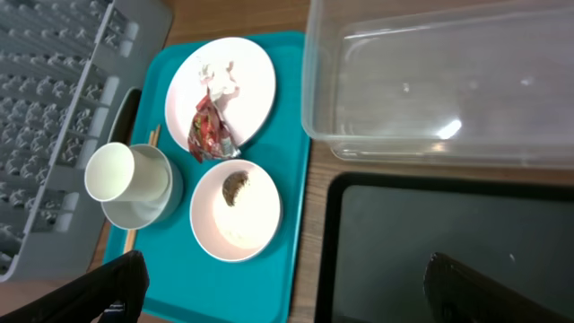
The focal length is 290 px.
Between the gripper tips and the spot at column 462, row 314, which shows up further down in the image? the spot at column 462, row 314
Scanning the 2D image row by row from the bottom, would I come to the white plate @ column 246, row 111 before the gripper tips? no
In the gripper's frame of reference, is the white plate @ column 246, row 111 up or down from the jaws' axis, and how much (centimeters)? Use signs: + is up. -3.9
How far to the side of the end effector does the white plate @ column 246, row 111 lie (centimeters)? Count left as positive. 5.7
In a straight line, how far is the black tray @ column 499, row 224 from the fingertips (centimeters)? 29.3
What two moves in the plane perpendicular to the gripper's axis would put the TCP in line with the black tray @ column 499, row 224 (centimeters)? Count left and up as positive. [-21.5, -10.9]
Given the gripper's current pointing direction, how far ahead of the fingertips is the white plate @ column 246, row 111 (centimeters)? 33.6
